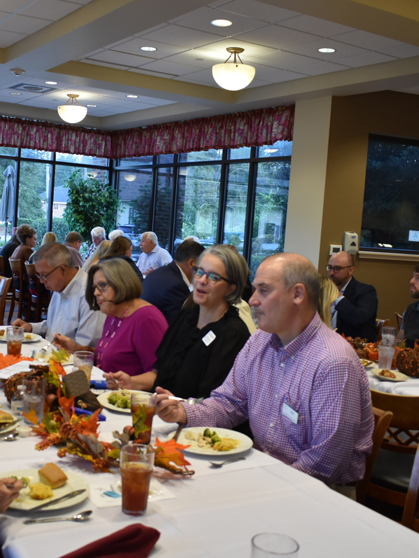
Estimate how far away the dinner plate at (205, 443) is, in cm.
204.5
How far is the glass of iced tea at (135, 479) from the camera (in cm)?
153.6
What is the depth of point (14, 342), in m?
3.18
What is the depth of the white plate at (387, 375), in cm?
355.2
